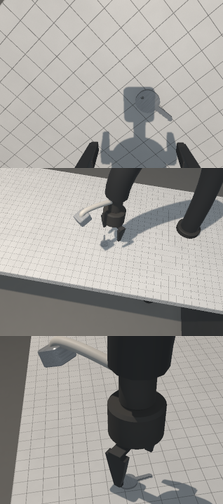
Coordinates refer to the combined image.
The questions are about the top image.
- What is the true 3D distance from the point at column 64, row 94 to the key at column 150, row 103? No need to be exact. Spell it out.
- ten centimetres
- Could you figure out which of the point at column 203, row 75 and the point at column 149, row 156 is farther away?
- the point at column 149, row 156
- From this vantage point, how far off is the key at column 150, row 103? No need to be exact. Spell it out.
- nineteen centimetres
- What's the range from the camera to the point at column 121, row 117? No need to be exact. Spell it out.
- twenty-one centimetres
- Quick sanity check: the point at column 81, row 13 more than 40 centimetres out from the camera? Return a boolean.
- false
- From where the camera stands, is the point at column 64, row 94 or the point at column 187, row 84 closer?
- the point at column 187, row 84
